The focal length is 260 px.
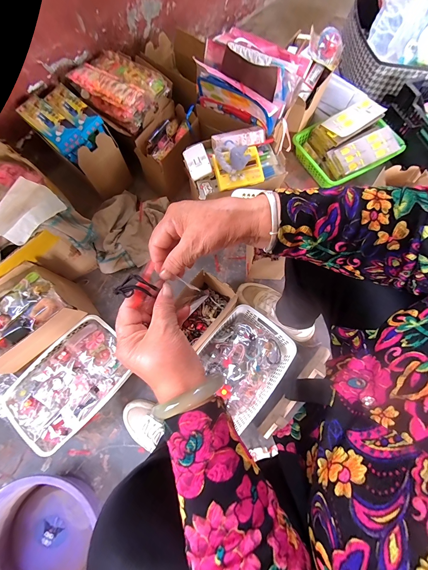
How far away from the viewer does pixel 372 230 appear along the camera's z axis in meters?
0.266

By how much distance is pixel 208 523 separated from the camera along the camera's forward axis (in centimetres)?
20.3

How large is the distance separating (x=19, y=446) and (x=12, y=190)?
0.644 metres

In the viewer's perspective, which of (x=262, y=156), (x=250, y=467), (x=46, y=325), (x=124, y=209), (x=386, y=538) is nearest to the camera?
(x=386, y=538)

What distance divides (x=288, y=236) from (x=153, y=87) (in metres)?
0.748

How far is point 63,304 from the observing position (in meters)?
0.581

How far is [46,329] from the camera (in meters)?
0.587

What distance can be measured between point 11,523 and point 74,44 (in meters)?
1.270

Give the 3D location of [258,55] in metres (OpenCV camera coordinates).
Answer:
(0.107, -0.557, 0.625)

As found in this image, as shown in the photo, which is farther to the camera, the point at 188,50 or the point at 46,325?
the point at 188,50

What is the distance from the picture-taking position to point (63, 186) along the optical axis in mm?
931

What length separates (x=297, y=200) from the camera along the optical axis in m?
0.257

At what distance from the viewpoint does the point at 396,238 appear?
10.49 inches

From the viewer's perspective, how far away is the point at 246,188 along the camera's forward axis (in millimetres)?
635

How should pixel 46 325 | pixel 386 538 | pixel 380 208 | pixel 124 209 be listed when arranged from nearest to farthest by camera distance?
pixel 386 538 → pixel 380 208 → pixel 46 325 → pixel 124 209

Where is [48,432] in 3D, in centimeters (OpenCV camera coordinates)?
(-38.2, 34.1, 59.6)

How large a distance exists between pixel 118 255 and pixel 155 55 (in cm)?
66.3

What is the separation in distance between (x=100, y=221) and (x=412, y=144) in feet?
3.426

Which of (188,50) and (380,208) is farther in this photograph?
(188,50)

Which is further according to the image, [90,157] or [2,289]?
[90,157]

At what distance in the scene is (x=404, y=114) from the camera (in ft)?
2.824

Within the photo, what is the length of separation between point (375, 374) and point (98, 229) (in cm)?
76.9

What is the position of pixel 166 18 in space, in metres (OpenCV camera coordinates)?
(-0.168, -0.944, 0.914)
